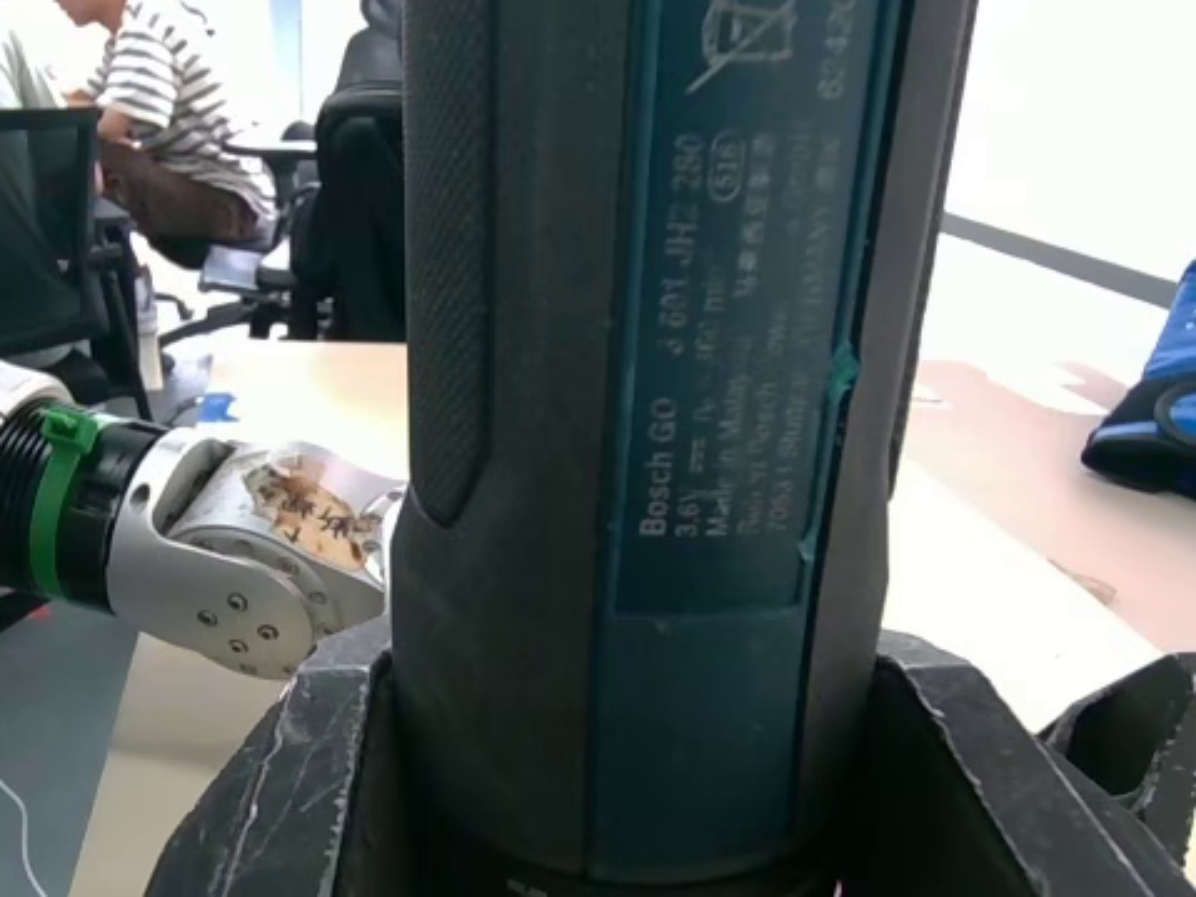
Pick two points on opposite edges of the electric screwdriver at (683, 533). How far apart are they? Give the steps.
Actual span ≈ 3.3 cm
Endpoints: (401, 528), (885, 538)
Span in pixels = √((885 - 401)² + (538 - 528)²) = 484 px
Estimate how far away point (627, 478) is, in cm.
6.0
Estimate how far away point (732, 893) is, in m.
0.072
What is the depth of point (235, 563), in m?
0.265
